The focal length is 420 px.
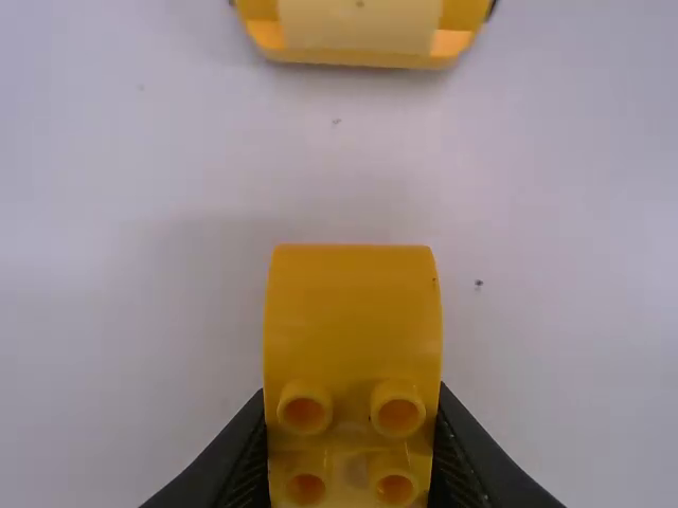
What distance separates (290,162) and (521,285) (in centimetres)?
7.5

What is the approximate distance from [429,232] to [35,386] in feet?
0.423

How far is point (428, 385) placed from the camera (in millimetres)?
75

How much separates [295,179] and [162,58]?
0.049 m

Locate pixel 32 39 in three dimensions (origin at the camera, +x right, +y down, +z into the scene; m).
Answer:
(-0.087, -0.060, 0.113)

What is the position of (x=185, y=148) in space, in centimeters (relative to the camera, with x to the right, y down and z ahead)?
(-4.6, -3.1, 11.6)

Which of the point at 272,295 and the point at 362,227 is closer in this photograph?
the point at 272,295

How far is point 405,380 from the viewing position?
7.4 centimetres

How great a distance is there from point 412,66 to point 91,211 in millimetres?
97

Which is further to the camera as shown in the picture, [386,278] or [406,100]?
[406,100]

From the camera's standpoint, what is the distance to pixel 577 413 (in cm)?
12.4

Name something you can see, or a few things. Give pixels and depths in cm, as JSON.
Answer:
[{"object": "single block", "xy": [352, 307], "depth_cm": 7.5}]

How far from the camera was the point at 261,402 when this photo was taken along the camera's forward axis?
0.081 metres

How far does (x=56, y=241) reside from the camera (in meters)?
0.120

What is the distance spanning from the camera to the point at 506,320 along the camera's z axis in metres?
0.120

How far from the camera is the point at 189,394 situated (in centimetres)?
12.6

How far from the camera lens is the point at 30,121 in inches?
4.56
